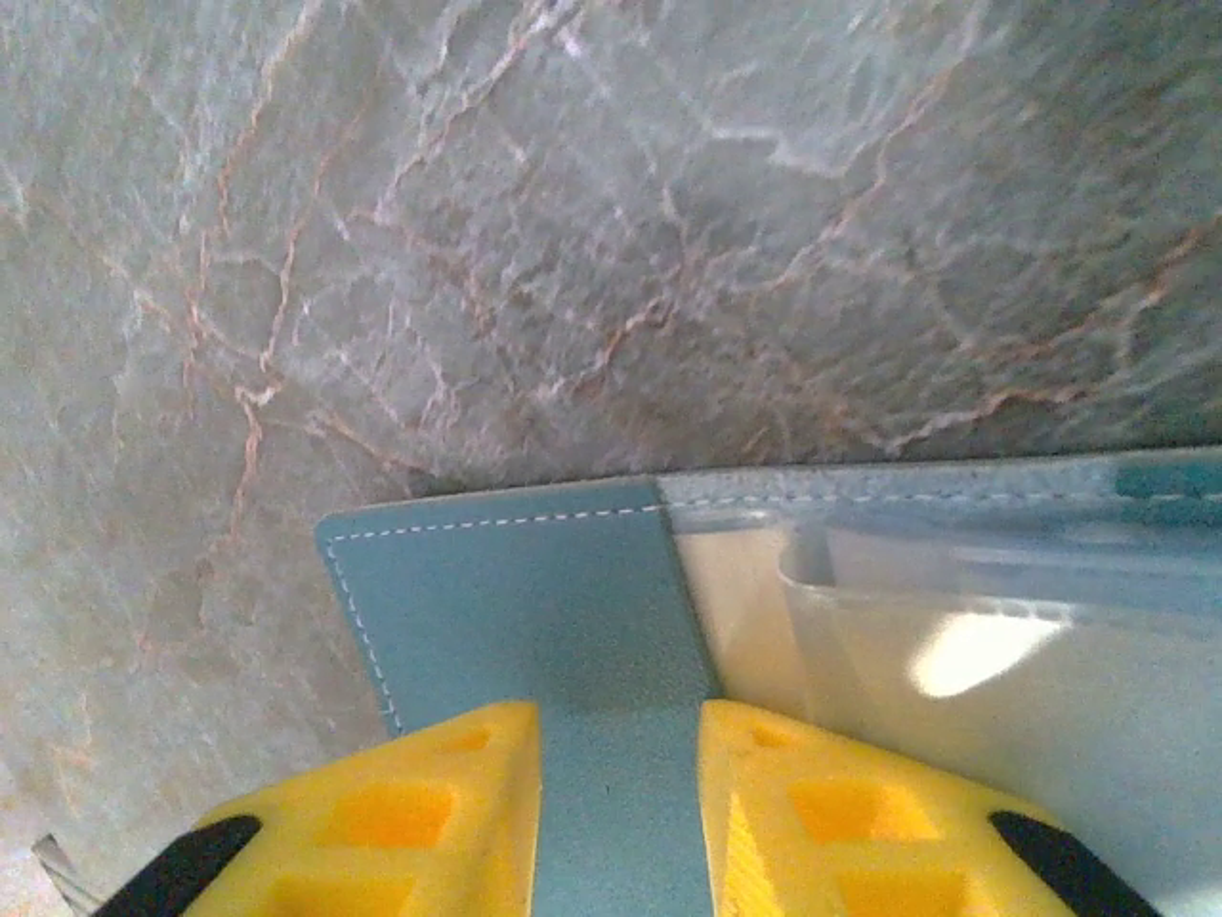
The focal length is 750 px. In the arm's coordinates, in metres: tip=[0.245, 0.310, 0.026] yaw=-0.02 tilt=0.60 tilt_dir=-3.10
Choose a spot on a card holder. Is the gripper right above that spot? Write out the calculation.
Card holder: pixel (518, 595)
Where the gripper would land: (634, 718)
Offset right in the picture ≈ -0.017 m
Offset up in the picture ≈ 0.013 m
Picture right, in the arm's axes = (cos(yaw), sin(yaw)) = (cos(-0.02), sin(-0.02)) = (1.000, -0.020)
Picture up, in the arm's axes = (-sin(yaw), cos(yaw)) = (0.020, 1.000)
Move = offset right * picture right + offset up * picture up = -0.017 * (1.000, -0.020) + 0.013 * (0.020, 1.000) = (-0.017, 0.013) m
Target = tip + move = (0.245, 0.310) + (-0.017, 0.013) = (0.228, 0.323) m
Length of the move = sqrt((-0.017)^2 + 0.013^2) = 0.021 m
Lined up (within 0.02 m)? 0.021 >= 0.02, so no
